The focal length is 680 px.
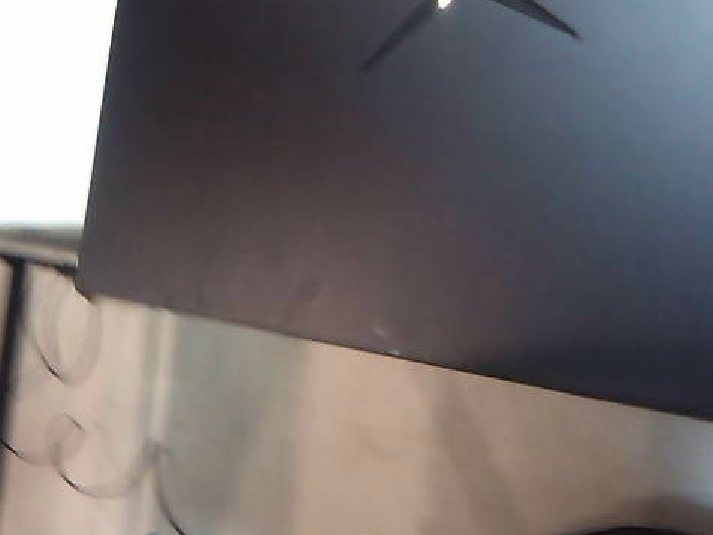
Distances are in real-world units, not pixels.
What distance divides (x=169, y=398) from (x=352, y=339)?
133.7 cm

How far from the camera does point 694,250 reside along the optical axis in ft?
0.415

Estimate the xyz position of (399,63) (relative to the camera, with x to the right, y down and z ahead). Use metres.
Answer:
(0.011, -0.054, 0.182)

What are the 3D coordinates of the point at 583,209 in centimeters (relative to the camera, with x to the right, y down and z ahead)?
(4.6, -1.2, 14.2)

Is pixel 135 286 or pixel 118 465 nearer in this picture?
pixel 135 286

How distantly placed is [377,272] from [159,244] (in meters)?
0.108

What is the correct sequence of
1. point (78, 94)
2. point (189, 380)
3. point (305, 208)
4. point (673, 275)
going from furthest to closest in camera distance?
point (189, 380)
point (78, 94)
point (305, 208)
point (673, 275)

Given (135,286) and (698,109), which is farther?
(135,286)

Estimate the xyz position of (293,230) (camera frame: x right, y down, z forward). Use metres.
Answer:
(-0.019, -0.011, 0.200)

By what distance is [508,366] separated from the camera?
0.483 ft

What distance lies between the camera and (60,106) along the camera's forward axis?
0.373 meters

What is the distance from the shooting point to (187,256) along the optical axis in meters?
0.236

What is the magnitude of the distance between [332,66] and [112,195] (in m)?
0.126

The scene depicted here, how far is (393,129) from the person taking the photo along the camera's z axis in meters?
0.180

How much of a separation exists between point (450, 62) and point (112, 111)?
173mm

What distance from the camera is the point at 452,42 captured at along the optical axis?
172 millimetres

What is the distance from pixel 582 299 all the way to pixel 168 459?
1.391 m

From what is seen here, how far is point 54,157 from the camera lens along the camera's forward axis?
1.209ft

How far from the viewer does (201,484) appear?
4.226 ft

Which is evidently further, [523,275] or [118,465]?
[118,465]

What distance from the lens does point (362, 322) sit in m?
0.177

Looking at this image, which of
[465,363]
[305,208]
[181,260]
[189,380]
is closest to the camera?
[465,363]

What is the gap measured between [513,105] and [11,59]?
1.301ft
